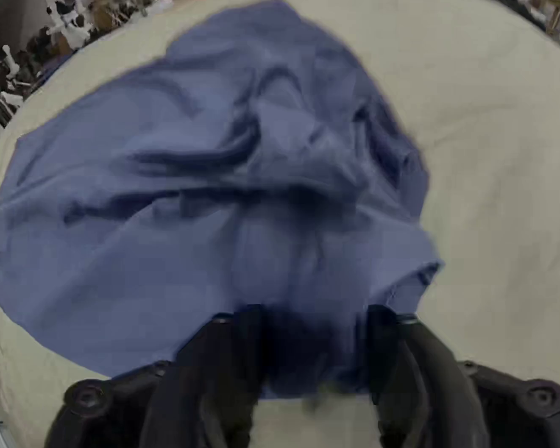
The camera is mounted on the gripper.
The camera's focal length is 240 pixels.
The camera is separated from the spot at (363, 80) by 202 mm.
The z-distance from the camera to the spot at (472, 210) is 112 mm.
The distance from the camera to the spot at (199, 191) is 204 mm.
